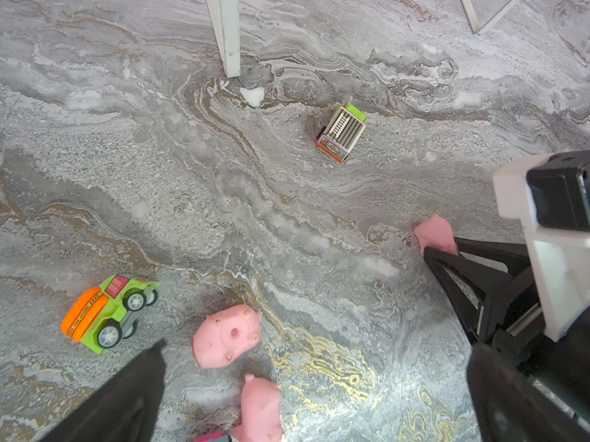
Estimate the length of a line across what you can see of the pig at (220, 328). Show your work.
Actual size ≈ 3.1 cm
Edge pixels: (211, 315), (239, 354)
Apparent size = √((239 − 211)² + (354 − 315)²) = 48 px
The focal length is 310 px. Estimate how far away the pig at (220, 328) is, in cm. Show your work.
Distance from the camera = focal length × actual size / apparent size = 310 × 3.1 / 48 = 20.0 cm
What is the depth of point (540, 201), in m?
0.16
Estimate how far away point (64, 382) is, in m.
0.20
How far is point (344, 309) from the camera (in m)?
0.26
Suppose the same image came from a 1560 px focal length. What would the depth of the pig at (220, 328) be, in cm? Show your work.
Distance from the camera = focal length × actual size / apparent size = 1560 × 3.1 / 48 = 100.8 cm
